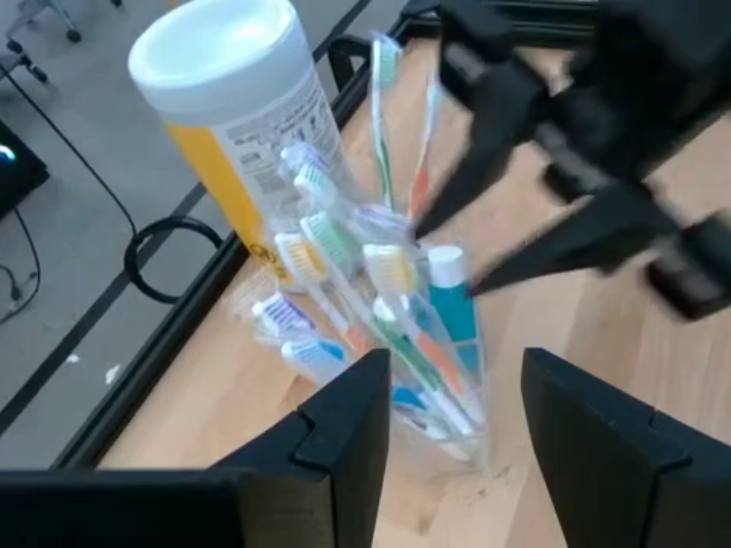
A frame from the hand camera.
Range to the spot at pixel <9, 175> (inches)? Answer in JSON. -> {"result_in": 83.7}
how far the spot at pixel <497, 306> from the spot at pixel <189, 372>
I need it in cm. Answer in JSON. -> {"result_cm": 26.0}
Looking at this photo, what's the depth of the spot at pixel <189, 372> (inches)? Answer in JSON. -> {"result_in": 16.7}
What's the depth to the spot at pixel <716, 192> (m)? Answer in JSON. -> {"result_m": 0.396}
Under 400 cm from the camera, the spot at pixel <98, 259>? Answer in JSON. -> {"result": true}
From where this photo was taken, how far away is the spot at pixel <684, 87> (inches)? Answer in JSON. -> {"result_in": 6.7}
